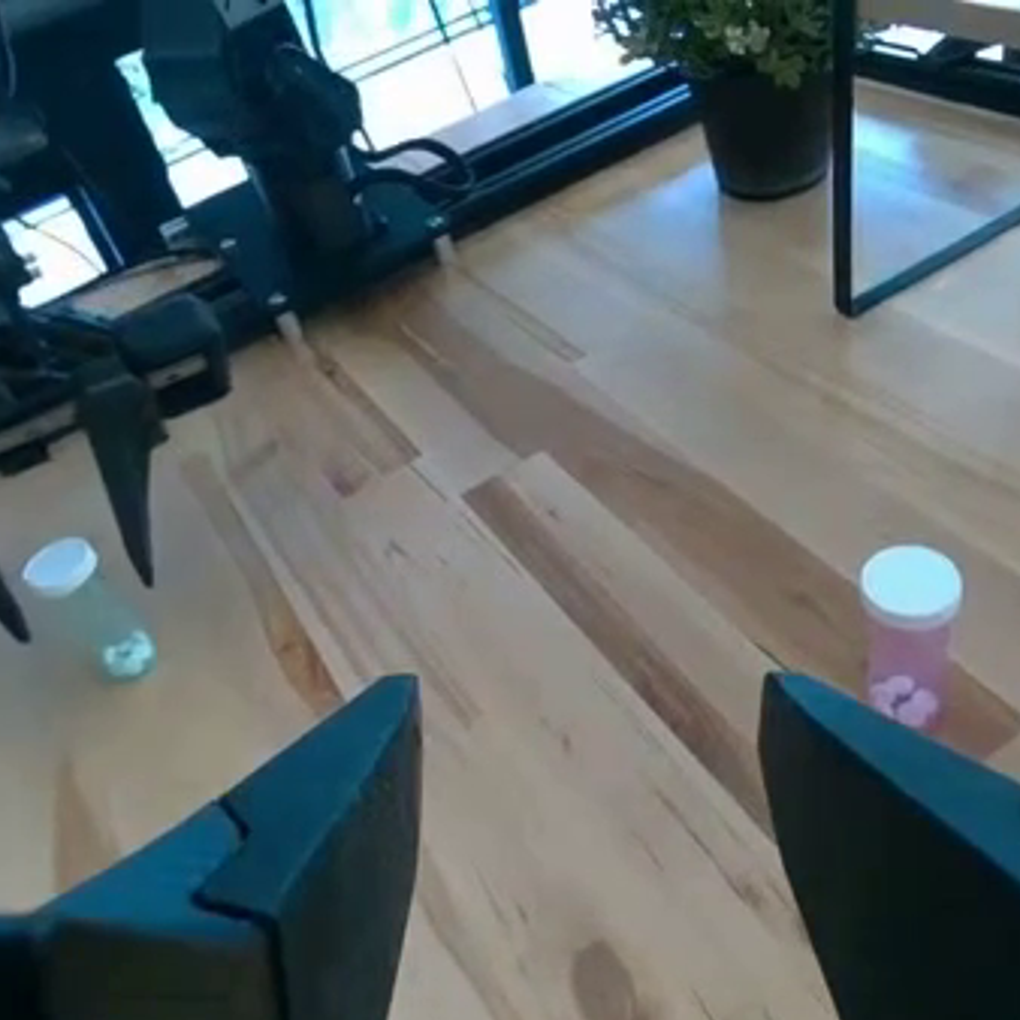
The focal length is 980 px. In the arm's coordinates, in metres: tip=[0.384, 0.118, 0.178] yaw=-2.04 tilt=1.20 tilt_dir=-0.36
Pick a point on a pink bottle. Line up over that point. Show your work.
Pink bottle: pixel (912, 586)
Going straight down, the gripper lands: below the image
Gap right in the image ≈ 0.068 m
Gap up in the image ≈ 0.123 m
Image right, in the arm's axes = (cos(yaw), sin(yaw)) = (cos(-2.04), sin(-2.04)) = (-0.452, -0.892)
Image up, in the arm's axes = (-sin(yaw), cos(yaw)) = (0.892, -0.452)
Move = gap right × image right + gap up × image up = 0.068 × (-0.452, -0.892) + 0.123 × (0.892, -0.452) = (0.079, -0.116) m
Target = tip + move = (0.384, 0.118) + (0.079, -0.116) = (0.463, 0.002) m
Length of the move = √(0.079² + (-0.116)²) = 0.140 m
Lined up to begin with (within 0.02 m)? 0.140 ≥ 0.02, so no
